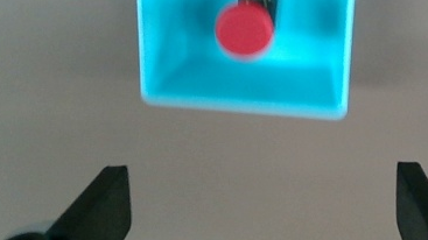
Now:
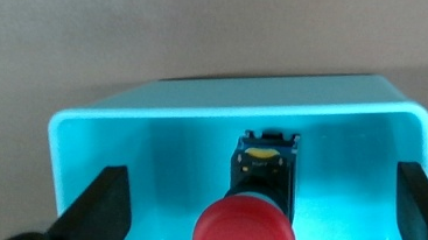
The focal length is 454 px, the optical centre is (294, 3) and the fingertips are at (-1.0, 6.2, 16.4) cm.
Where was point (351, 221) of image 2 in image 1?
[309, 52]
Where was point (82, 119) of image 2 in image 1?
out of view
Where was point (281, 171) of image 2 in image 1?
[269, 4]
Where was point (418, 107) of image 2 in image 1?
out of view
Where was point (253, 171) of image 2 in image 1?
[252, 0]
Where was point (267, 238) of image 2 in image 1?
[258, 22]
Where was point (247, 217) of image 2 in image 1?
[247, 11]
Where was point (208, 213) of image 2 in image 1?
[224, 9]
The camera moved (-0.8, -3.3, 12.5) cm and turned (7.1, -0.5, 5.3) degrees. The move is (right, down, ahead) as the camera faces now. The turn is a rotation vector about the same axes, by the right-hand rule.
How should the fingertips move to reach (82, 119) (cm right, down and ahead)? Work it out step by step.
In image 1: out of view, so can't triangulate
Estimated depth: about 18.6 cm
Right of the camera = (x - centre x) * depth / focal length = (82 - 294) * 18.6 / 454 = -8.7 cm
Down from the camera = (y - centre y) * depth / focal length = (119 - 3) * 18.6 / 454 = 4.8 cm
Offset = (right, down, depth) - fingertips = (-8.7, 4.8, 18.6) - (-1.0, 6.2, 16.4) = (-7.7, -1.4, 2.2) cm
Is that point where the fingertips would close? no
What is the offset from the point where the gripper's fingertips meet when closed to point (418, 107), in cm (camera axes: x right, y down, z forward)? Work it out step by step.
In image 1: out of view, so can't triangulate
Estimated depth: about 16.1 cm
Right of the camera = (x - centre x) * depth / focal length = (418 - 294) * 16.1 / 454 = 4.4 cm
Down from the camera = (y - centre y) * depth / focal length = (107 - 3) * 16.1 / 454 = 3.7 cm
Offset = (right, down, depth) - fingertips = (4.4, 3.7, 16.1) - (-1.0, 6.2, 16.4) = (5.4, -2.5, -0.3) cm
Is that point where the fingertips would close? no
